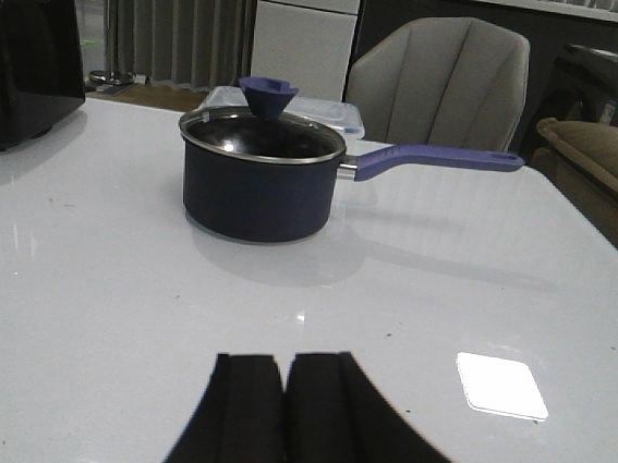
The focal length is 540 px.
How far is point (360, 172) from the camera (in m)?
0.59
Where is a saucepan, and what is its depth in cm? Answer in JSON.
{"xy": [262, 169], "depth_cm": 51.4}
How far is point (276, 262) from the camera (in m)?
0.53
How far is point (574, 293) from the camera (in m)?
0.56
